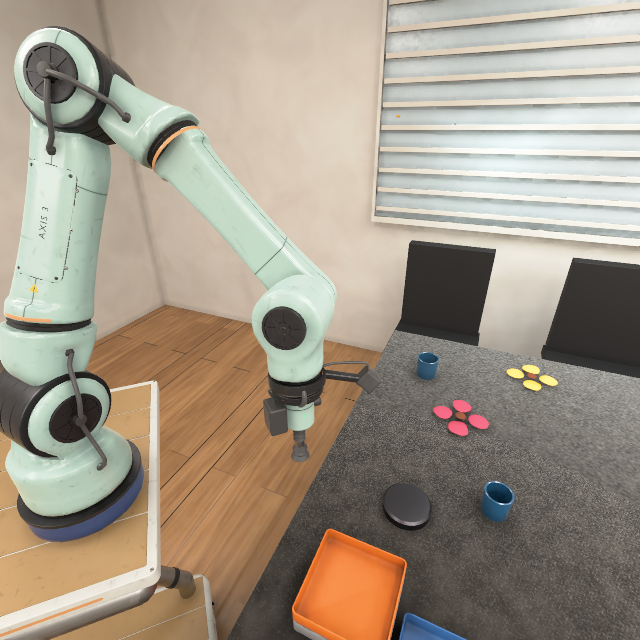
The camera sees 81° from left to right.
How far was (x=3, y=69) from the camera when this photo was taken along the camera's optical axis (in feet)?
6.927

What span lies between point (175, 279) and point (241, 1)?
206.9cm

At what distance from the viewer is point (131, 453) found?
62.6 cm

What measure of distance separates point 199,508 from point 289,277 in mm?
1595

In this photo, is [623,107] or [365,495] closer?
[365,495]

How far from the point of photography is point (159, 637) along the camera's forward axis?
1.133 metres

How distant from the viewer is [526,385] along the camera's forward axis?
4.020ft

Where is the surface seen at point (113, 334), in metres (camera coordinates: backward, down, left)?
(-3.048, 0.118, 1.676)

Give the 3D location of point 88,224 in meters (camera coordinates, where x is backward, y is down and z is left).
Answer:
(-0.470, -0.120, 0.290)

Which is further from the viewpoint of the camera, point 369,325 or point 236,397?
point 369,325

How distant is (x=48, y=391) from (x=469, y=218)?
213.1 centimetres

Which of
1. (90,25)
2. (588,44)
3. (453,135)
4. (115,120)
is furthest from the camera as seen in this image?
(90,25)

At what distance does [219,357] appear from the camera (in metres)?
2.740

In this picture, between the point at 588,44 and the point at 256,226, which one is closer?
the point at 256,226

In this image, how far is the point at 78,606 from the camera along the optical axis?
19.22 inches

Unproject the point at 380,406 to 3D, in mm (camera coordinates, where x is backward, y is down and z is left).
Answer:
(-1154, 266, -186)

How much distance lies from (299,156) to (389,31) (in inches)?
32.03

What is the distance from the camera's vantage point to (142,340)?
9.715 ft

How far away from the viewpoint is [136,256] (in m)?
3.156

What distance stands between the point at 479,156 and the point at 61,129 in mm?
2019

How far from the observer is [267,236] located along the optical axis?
0.449 meters

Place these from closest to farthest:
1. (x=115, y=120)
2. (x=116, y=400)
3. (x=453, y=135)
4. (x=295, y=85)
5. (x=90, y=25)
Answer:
(x=115, y=120), (x=116, y=400), (x=453, y=135), (x=295, y=85), (x=90, y=25)

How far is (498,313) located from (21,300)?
2363mm
